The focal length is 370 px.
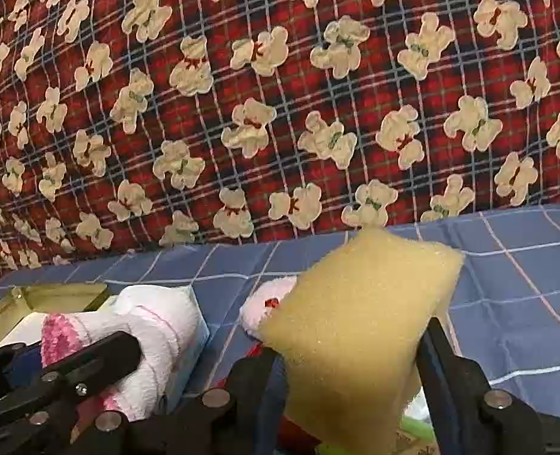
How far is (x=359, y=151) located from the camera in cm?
45.1

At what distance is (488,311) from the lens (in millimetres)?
257

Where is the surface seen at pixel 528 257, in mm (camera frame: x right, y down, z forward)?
(250, 30, 313)

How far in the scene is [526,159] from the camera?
1.318 feet

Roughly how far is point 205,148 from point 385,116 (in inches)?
9.13

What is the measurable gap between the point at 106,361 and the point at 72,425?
0.120ft

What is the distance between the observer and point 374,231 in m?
0.127

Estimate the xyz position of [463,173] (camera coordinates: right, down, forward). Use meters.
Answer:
(0.234, -0.072, 0.431)

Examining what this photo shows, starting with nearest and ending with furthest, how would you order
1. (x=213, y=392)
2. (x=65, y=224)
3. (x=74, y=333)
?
(x=213, y=392) → (x=74, y=333) → (x=65, y=224)

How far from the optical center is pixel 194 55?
0.422 metres

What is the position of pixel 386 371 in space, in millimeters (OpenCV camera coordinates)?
(25, 36, 84)

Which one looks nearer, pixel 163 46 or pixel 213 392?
pixel 213 392

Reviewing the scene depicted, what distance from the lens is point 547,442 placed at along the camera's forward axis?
0.171ft

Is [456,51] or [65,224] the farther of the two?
[65,224]

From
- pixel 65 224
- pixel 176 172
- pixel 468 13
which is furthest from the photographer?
pixel 65 224

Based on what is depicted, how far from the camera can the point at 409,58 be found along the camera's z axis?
0.395 m

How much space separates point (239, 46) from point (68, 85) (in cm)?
27.1

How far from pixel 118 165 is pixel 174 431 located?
19.53 inches

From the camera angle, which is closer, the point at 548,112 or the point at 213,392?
the point at 213,392

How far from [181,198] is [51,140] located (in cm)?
24.8

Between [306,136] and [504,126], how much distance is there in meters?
0.254

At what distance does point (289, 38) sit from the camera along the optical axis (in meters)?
0.403

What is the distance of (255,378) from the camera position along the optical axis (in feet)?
0.291
